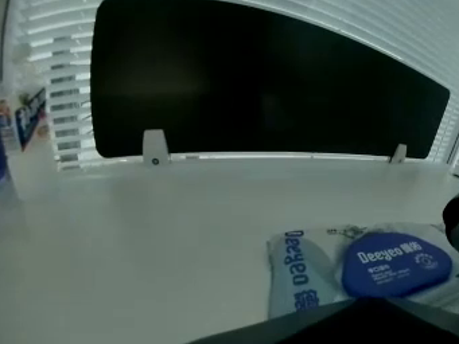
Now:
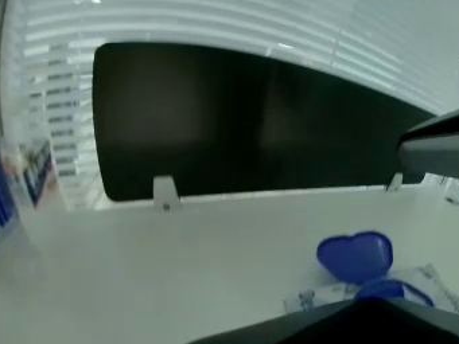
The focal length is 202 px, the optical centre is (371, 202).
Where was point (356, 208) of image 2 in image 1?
[358, 177]
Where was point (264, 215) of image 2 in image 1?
[259, 175]
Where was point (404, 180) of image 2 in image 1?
[409, 154]
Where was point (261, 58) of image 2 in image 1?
[264, 15]
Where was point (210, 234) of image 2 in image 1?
[199, 188]
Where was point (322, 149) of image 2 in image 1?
[323, 113]
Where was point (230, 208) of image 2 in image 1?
[224, 168]
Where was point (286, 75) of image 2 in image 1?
[287, 33]
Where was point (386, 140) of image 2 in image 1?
[391, 110]
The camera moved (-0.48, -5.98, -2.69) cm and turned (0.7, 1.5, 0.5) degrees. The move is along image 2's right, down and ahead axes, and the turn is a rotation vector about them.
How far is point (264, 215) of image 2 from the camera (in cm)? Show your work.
Same point in image 1: (259, 175)
Lens distortion: too large to triangulate
Depth by eye: about 32.1 cm
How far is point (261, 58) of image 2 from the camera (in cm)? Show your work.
Same point in image 1: (264, 15)
Lens distortion: too large to triangulate
Depth by eye: about 23.9 cm
